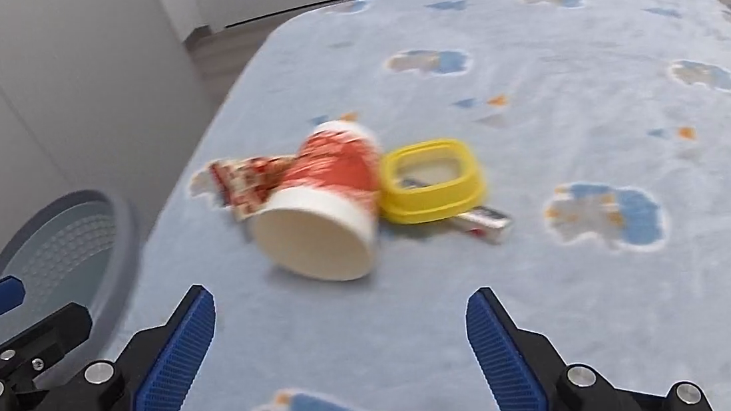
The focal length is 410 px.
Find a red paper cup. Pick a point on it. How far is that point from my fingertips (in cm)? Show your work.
Where the fingertips would meet: at (344, 298), depth ≈ 12.9 cm
Red paper cup: at (316, 225), depth ≈ 21.2 cm
Ahead = object depth - fingertip depth = 21.2 - 12.9 = 8.3 cm
Right of the fingertips ≈ -1.4 cm
Down from the fingertips ≈ -1.6 cm
Straight-line distance = √(ahead² + right² + down²) = √(8.3² + (-1.4)² + (-1.6)²) = 8.6 cm
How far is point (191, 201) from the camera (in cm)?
34.3
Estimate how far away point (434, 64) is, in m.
0.39
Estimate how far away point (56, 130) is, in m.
0.62
